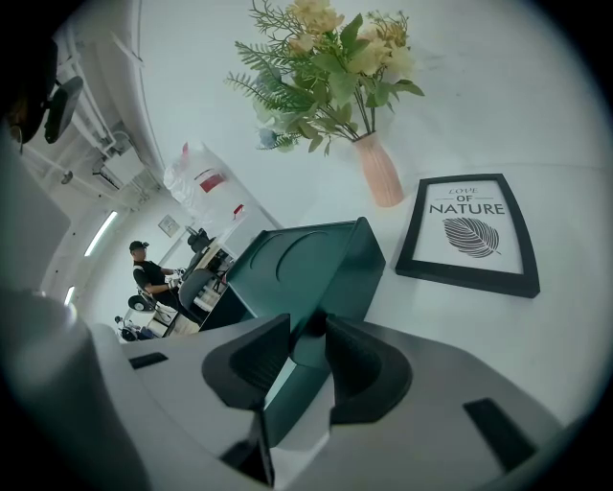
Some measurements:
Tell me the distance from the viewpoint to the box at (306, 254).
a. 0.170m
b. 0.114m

a.

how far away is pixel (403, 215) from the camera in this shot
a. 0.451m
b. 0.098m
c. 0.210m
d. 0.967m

c.

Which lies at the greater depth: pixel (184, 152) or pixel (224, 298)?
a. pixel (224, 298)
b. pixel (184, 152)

b.

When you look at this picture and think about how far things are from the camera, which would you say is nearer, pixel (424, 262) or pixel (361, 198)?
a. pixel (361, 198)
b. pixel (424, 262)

b.

